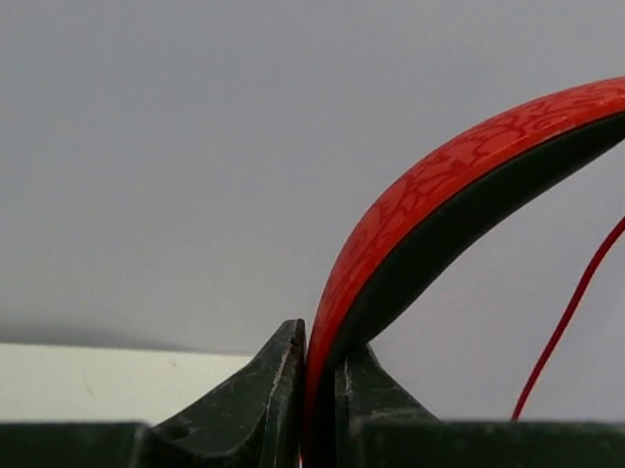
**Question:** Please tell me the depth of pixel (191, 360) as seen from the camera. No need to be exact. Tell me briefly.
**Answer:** Close to 80 centimeters.

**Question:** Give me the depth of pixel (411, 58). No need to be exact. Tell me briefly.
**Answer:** It's 59 centimeters away.

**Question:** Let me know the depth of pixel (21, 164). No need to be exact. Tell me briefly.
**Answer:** 52 centimeters from the camera.

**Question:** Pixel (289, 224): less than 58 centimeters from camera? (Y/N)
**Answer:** N

